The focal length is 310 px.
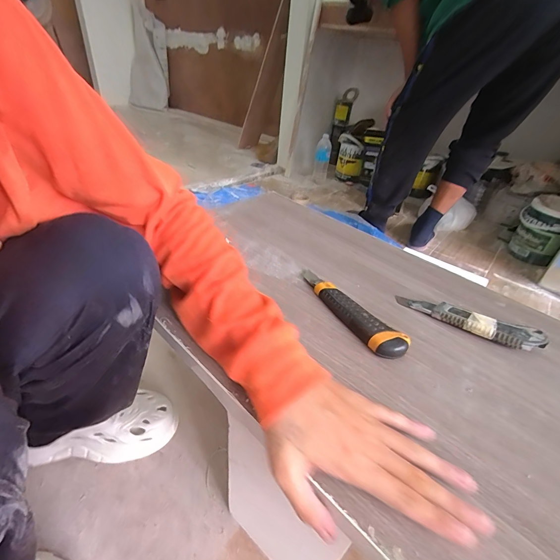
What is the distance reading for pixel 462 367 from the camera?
33.7 centimetres

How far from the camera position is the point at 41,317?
24.0cm

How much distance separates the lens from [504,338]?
0.361 m

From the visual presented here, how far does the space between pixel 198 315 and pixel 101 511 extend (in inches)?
14.89

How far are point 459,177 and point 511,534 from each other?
1166mm

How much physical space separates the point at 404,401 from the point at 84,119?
1.213 ft

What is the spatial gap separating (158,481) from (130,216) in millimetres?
421

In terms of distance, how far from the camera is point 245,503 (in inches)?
15.56

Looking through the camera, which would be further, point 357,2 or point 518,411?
point 357,2

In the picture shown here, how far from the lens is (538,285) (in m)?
1.114

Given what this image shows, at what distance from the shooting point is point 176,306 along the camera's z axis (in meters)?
0.341

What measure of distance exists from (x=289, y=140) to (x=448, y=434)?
72.79 inches

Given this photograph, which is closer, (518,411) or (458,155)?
(518,411)

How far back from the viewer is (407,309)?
413 mm

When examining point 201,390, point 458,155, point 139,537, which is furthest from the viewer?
point 458,155

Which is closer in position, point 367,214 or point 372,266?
point 372,266

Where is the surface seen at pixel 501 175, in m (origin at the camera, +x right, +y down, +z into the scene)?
(1.006, -0.474, 1.431)

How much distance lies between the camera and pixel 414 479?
0.229 metres

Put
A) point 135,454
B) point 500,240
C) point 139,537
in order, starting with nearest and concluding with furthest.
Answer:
point 139,537
point 135,454
point 500,240

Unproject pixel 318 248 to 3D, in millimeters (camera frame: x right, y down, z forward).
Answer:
(65, -53, 526)

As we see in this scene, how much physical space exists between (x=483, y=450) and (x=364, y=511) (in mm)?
122

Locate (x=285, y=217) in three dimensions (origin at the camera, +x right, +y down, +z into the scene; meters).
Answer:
(0.010, -0.122, 0.617)

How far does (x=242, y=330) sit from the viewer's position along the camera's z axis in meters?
0.268
